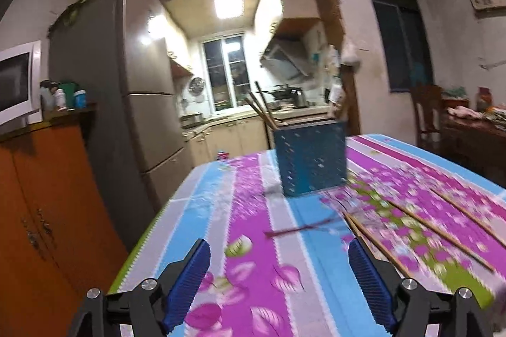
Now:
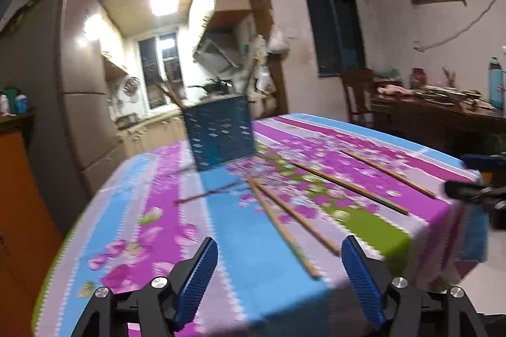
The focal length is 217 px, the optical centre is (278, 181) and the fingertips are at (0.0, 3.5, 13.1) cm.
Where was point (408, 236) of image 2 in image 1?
[491, 296]
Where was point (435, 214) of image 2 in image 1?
out of view
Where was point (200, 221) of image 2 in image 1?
[301, 264]
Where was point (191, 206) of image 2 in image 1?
[288, 243]
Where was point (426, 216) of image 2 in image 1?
out of view
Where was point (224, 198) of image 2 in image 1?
[323, 237]
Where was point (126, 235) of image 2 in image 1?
[211, 266]
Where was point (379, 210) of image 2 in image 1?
[471, 267]
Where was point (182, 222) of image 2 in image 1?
[279, 261]
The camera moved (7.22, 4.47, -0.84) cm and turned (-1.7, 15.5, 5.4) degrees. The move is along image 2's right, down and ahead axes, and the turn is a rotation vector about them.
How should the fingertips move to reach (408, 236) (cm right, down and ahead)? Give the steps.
Match in image 1: (491, 296)
Lens distortion: too large to triangulate
Depth ≈ 19.5 cm
Right of the camera ≈ 13.8 cm
Down from the camera ≈ 5.9 cm
Offset = (right, down, depth) - fingertips = (13.8, 5.9, 19.5) - (0.0, 3.5, 13.1) = (13.8, 2.4, 6.4) cm
Would the fingertips close on that exact spot? no
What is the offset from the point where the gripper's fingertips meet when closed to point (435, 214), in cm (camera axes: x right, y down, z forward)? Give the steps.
Match in image 1: out of view, so can't triangulate
Depth ≈ 21.3 cm
Right of the camera ≈ 19.2 cm
Down from the camera ≈ 4.1 cm
Offset = (right, down, depth) - fingertips = (19.2, 4.1, 21.3) - (0.0, 3.5, 13.1) = (19.2, 0.6, 8.2) cm
Would the fingertips close on that exact spot? no
